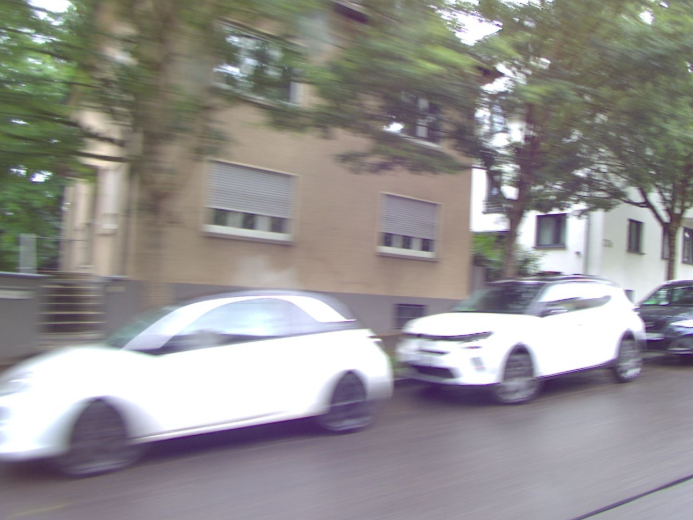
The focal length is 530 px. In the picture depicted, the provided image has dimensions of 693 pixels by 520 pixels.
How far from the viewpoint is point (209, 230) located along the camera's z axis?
36.4 feet

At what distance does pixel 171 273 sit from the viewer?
35.2 ft

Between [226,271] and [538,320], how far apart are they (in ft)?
22.3

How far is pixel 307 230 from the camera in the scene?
12.4 meters

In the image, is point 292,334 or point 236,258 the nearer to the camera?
point 292,334

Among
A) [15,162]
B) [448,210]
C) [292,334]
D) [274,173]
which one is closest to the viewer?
[292,334]

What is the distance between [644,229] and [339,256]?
46.4 ft

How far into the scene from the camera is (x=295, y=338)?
17.0 feet

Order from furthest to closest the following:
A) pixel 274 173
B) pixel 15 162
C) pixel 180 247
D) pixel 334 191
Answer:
1. pixel 334 191
2. pixel 274 173
3. pixel 180 247
4. pixel 15 162

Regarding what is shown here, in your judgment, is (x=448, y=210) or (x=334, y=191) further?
(x=448, y=210)

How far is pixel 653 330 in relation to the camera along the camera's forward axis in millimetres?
9570

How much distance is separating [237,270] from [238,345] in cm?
674

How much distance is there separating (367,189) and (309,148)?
1.87 metres

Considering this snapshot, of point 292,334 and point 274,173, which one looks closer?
point 292,334

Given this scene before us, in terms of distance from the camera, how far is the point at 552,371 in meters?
7.21

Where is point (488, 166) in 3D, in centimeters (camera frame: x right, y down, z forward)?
(283, -179, 1050)

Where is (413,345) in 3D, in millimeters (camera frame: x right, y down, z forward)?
(904, 1113, 7096)

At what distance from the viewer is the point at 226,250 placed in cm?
1135

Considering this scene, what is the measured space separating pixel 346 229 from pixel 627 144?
6739mm

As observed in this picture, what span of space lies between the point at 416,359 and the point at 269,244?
19.6 feet

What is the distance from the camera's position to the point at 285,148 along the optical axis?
12101mm

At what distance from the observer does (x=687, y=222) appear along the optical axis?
23.0m

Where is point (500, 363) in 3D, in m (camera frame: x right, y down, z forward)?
(1.93, 1.24, 6.56)
